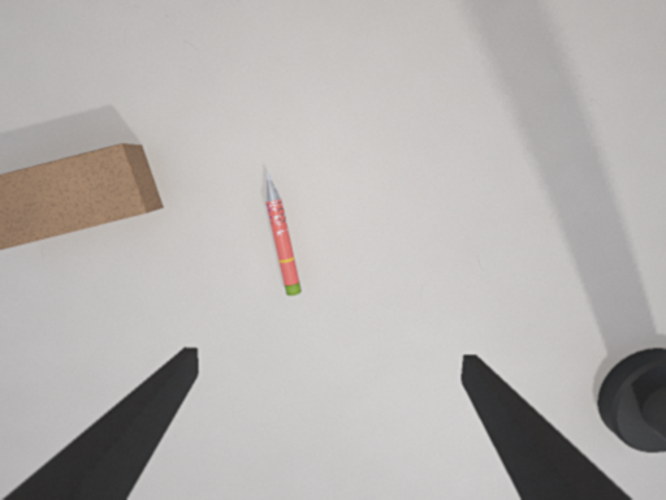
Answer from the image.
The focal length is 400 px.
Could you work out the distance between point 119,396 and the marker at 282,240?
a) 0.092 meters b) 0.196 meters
b
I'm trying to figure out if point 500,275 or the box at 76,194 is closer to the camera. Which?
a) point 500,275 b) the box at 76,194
b
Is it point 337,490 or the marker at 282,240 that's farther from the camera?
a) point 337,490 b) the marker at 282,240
a
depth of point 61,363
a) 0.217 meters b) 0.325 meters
b
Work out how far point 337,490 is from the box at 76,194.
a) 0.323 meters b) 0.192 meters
a
